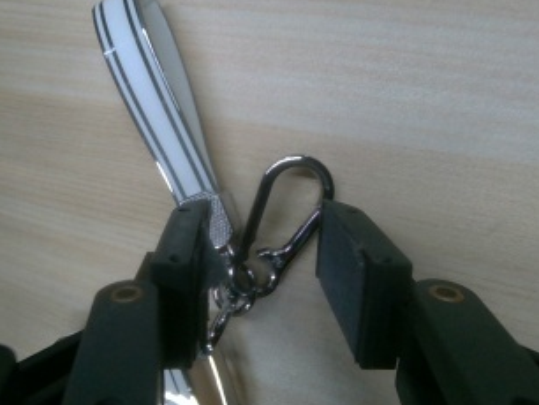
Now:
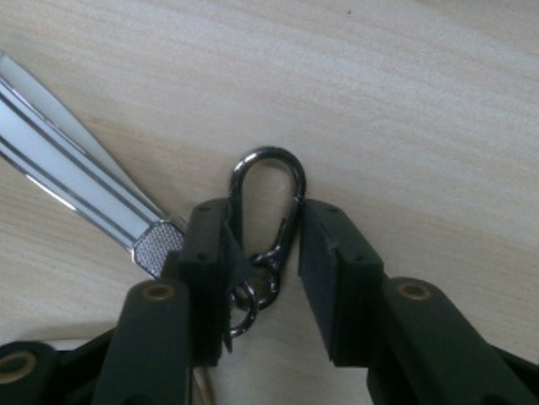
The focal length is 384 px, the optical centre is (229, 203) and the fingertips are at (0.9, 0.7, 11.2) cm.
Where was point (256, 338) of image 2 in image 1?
[282, 335]
